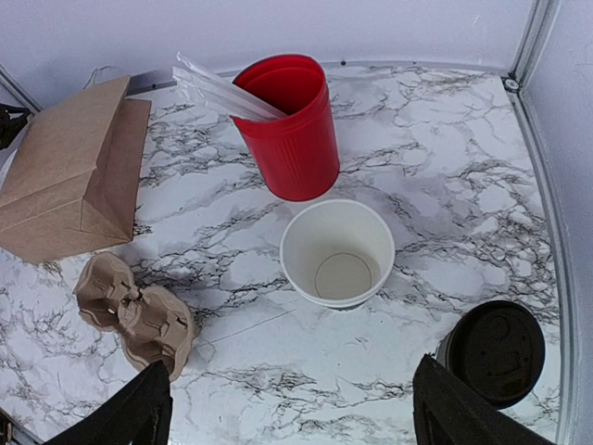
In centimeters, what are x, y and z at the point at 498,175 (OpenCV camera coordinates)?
(28.7, -6.0, 37.2)

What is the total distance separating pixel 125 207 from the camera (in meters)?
0.447

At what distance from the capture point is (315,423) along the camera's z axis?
0.297m

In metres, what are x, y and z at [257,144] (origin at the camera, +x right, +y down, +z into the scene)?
(-0.032, -0.077, 0.318)

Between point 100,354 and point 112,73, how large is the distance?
584 millimetres

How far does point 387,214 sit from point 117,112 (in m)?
0.456

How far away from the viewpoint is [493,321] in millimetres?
201

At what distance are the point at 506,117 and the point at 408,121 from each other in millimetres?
170

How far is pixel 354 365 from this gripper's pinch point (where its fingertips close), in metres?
0.256

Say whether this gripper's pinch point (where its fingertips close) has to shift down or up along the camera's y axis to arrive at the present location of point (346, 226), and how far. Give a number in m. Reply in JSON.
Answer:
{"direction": "up", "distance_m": 0.045}

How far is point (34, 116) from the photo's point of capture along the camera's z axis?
52.1cm

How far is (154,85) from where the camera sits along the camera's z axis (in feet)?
2.062

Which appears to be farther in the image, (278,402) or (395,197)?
(395,197)

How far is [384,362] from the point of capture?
0.311 metres

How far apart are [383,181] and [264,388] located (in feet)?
0.962

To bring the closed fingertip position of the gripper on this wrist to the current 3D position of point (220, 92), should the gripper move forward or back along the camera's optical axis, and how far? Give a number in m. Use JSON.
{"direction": "forward", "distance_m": 0.181}

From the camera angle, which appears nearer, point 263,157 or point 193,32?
point 263,157

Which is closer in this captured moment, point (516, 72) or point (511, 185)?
point (511, 185)

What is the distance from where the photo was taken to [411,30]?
0.449m

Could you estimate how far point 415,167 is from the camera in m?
0.402

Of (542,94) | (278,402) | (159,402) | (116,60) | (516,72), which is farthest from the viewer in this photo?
(116,60)

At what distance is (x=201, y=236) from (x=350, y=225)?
0.719ft

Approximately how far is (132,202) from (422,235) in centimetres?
42.4

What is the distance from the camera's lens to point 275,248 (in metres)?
0.394

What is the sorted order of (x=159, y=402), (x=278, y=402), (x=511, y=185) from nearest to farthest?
(x=159, y=402)
(x=278, y=402)
(x=511, y=185)

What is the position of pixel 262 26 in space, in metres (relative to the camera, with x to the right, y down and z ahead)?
(-0.045, -0.335, 0.485)

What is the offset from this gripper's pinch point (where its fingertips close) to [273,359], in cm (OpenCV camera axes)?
(-1.8, 10.4, 24.3)
